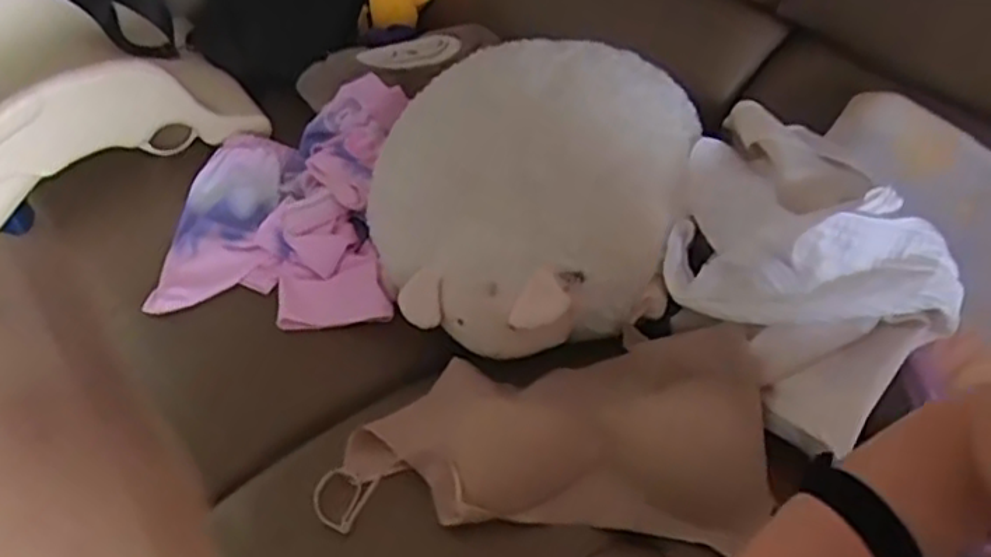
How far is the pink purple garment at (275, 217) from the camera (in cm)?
90.5
